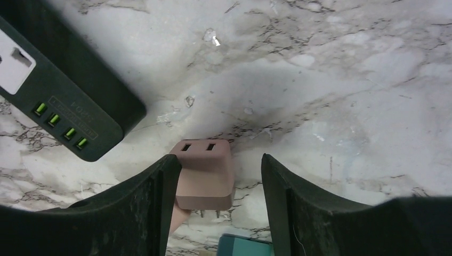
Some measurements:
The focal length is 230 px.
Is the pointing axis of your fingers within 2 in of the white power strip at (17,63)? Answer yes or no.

No.

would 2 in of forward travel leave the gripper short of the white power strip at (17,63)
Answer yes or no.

No.

